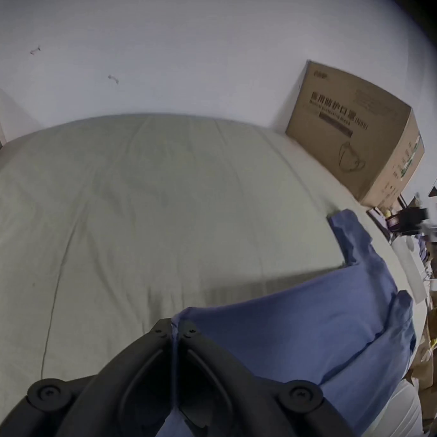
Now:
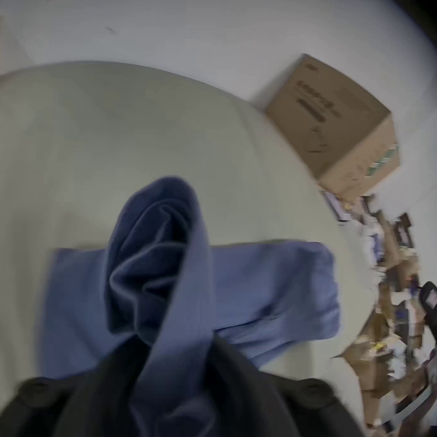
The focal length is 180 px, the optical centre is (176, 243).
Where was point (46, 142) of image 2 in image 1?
[100, 263]
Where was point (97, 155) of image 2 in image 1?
[172, 276]
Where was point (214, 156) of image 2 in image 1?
[283, 230]
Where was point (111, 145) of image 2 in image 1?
[182, 257]
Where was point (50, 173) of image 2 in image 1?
[125, 315]
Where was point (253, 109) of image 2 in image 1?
[278, 136]
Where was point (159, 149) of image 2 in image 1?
[234, 247]
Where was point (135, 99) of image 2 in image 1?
[177, 170]
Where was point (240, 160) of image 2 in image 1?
[303, 222]
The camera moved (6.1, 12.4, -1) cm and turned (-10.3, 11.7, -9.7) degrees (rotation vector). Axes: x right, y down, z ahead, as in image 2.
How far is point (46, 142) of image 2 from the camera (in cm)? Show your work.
Match in image 1: (100, 263)
Lens distortion: too large to triangulate
Estimated depth ≈ 20.3 cm
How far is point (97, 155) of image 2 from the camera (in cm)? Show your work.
Match in image 1: (172, 276)
Lens distortion: too large to triangulate
Estimated depth ≈ 22.6 cm
